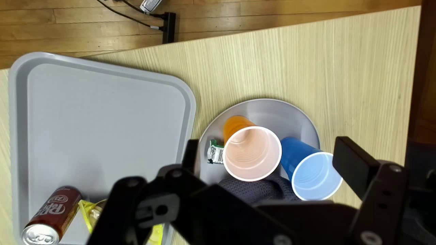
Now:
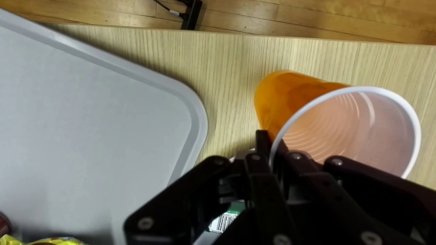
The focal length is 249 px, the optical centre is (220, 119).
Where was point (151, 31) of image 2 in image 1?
[147, 48]
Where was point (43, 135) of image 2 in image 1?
[93, 129]
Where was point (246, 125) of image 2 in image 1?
[220, 95]
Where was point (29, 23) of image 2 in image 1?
[75, 59]
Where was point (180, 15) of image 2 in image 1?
[160, 28]
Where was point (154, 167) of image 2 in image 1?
[167, 136]
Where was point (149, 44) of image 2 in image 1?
[148, 57]
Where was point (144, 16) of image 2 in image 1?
[130, 35]
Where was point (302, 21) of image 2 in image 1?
[262, 11]
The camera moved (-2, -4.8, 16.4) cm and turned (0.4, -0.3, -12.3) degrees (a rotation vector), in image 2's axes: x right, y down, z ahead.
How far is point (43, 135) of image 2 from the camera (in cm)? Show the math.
In image 1: (93, 129)
Lens distortion: small
Corrected for the turn = (93, 129) rotated by (-0.4, 0.3, 12.3) degrees = (95, 104)
Parallax in x = 95 - 43 = 52 px
Pixels from centre = 95 - 220 = -125 px
Depth = (focal length * move right - pixels from centre * move ahead) / parallax = (249 * (-2) - (-125) * 16.4) / 52 = (-498 - (-2050)) / 52 = 1552 / 52 = 29.8 cm
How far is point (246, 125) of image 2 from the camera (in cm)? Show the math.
In image 1: (220, 95)
Lens distortion: small
Corrected for the turn = (220, 95) rotated by (-0.4, 0.3, 12.3) degrees = (226, 97)
Parallax in y = 97 - 125 = -28 px
Pixels from centre = 97 - 119 = -22 px
Depth = (focal length * move down - pixels from centre * move ahead) / parallax = (249 * (-4.8) - (-22) * 16.4) / (-28) = (-1195.2 - (-360.8)) / (-28) = -834.4 / (-28) = 29.8 cm
